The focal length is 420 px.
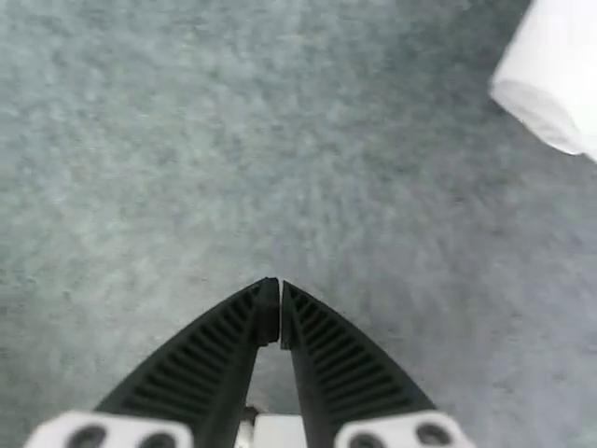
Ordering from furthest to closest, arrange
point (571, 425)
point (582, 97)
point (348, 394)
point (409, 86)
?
point (571, 425)
point (409, 86)
point (582, 97)
point (348, 394)

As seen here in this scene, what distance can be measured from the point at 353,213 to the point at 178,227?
94 millimetres

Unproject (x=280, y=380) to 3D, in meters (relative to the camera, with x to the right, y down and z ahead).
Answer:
(-0.015, 0.089, 0.240)

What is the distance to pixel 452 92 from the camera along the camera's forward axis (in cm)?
20.8

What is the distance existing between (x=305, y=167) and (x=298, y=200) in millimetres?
18

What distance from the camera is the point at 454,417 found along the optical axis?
0.246 meters

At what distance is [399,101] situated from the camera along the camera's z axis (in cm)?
21.0

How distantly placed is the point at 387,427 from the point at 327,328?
0.039 metres

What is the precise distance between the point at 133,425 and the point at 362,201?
0.547ft

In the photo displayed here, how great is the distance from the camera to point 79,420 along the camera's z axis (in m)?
0.072

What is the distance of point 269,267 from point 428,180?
9.7cm

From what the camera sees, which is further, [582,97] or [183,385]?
[582,97]

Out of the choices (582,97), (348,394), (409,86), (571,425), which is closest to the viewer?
(348,394)

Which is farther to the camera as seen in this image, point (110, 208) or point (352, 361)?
point (110, 208)

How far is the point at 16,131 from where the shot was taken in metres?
0.217

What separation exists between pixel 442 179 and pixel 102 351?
214 millimetres

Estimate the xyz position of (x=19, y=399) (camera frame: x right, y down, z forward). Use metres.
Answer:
(-0.174, 0.106, 0.252)

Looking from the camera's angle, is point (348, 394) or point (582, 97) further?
point (582, 97)

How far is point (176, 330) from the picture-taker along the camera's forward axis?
0.787 ft

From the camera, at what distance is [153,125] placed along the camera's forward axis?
0.707ft

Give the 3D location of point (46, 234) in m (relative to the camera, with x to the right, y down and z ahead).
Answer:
(-0.142, 0.006, 0.230)

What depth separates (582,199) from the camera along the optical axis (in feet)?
0.716

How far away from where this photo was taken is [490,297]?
23.1 centimetres
